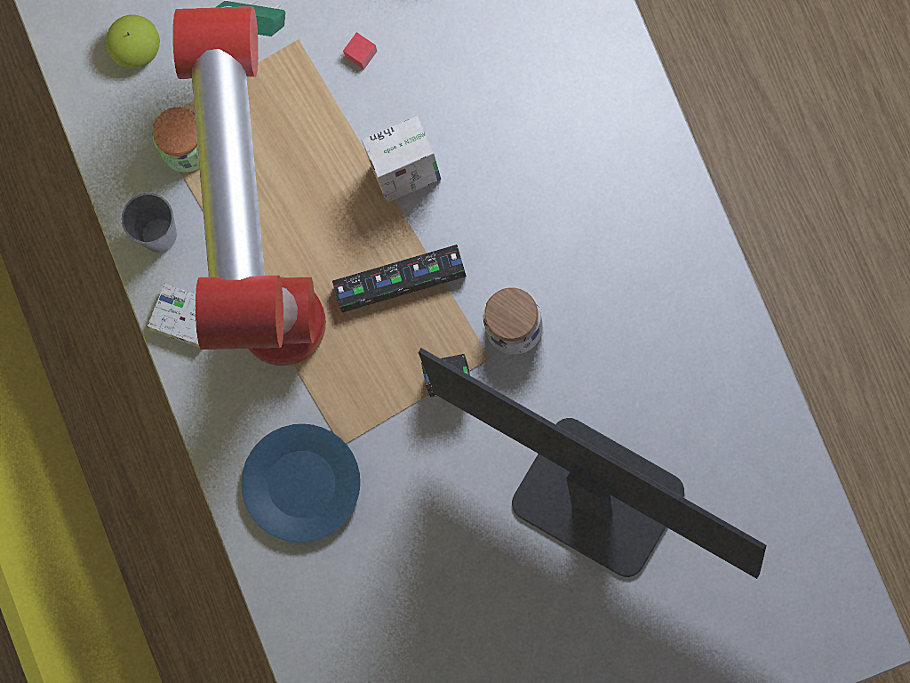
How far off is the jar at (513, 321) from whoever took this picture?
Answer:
The depth is 4.81 m.
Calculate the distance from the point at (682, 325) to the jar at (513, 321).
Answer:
Just about 0.27 m.
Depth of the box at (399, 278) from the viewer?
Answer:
4.90 m.
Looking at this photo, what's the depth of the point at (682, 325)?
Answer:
I'd say 4.90 m.
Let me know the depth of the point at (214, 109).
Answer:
4.51 m, roughly.
